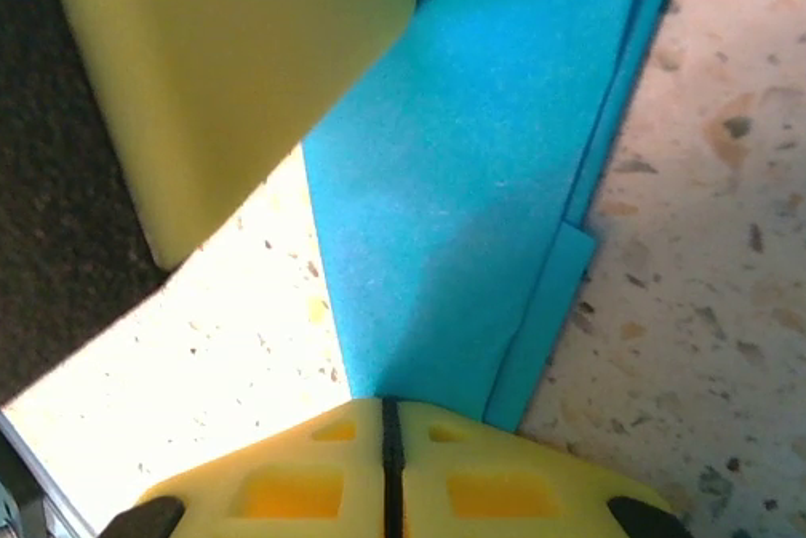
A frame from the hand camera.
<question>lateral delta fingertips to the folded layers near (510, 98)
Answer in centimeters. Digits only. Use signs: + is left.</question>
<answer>-1.2</answer>
